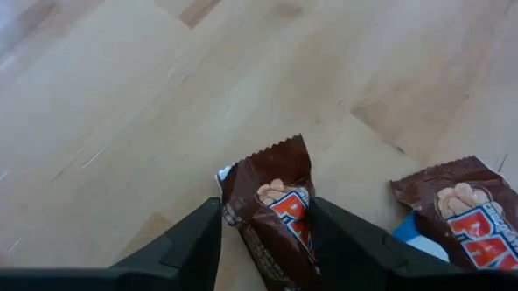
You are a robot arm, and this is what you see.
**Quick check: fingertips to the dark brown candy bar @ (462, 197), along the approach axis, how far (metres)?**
0.005

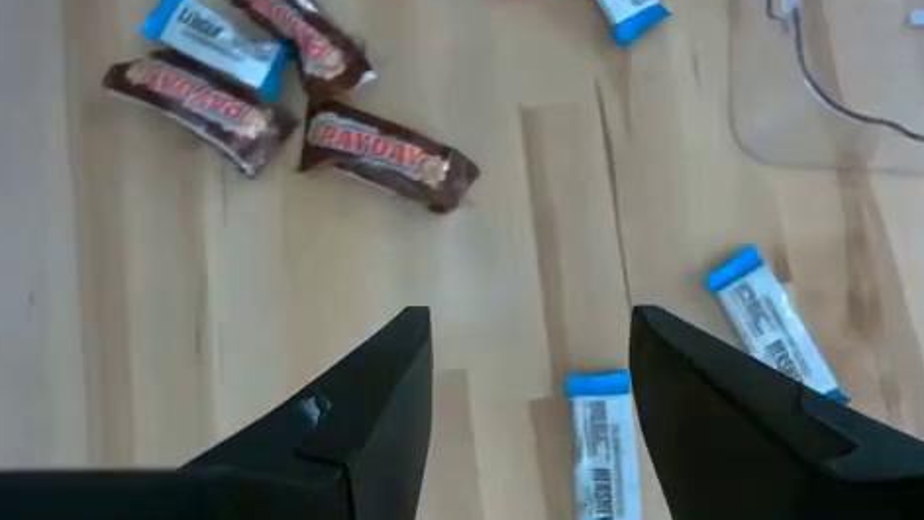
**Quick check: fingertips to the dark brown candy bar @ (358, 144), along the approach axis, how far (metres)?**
0.230

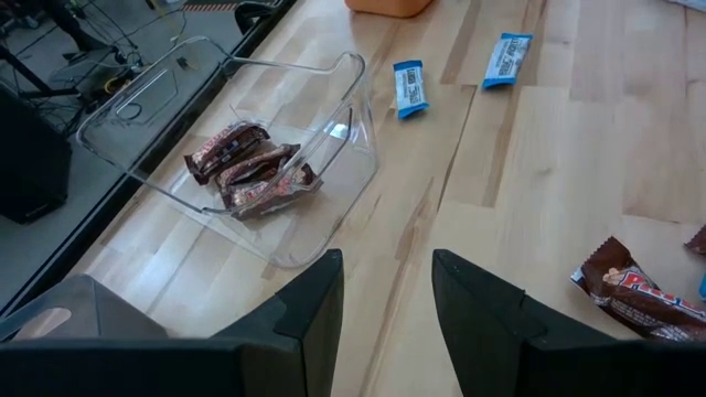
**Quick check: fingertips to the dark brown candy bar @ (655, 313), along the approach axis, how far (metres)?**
0.072

